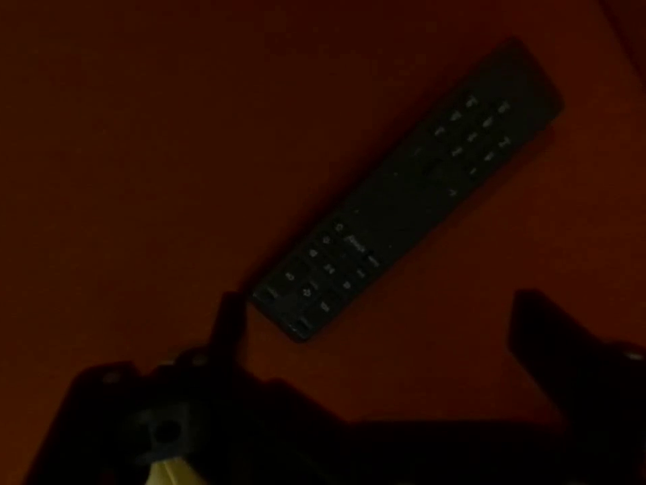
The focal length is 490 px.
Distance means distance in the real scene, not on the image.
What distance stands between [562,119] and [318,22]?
0.141m

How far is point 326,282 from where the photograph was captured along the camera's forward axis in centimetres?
26.2

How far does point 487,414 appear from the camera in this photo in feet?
1.012

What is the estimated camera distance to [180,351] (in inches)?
10.99

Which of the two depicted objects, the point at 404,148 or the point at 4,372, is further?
the point at 4,372

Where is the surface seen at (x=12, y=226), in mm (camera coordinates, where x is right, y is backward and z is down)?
(-171, -261, -9)

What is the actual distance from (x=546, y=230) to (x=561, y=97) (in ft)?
0.236

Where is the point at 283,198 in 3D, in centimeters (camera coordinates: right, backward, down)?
(-2.2, -26.9, -2.4)

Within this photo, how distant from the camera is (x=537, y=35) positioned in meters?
0.267

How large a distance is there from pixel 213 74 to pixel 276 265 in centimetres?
10.5

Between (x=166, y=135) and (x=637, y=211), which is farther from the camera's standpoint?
(x=637, y=211)

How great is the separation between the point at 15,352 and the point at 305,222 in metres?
0.184

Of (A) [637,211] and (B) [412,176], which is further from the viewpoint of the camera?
(A) [637,211]

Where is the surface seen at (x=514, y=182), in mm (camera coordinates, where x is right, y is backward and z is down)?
(105, -281, -33)

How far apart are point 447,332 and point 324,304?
0.081m

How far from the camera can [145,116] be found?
25.7 cm

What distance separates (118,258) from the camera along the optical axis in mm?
268

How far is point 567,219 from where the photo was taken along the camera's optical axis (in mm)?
288

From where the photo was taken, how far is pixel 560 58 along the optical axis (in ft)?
0.888

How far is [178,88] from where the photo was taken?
255 mm

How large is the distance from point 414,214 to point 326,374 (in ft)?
0.352
